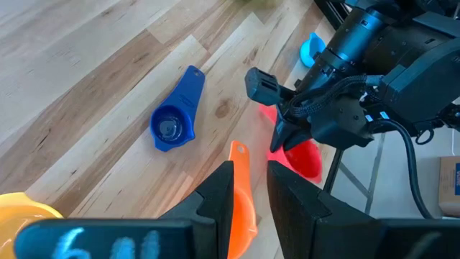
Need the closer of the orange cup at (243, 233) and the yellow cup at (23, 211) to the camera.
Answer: The nearer one is the yellow cup.
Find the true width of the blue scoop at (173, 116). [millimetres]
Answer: That'd be about 46 mm.
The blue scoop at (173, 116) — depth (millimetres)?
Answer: Roughly 297 mm.
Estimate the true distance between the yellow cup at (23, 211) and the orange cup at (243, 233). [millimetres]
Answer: 209 mm or so.
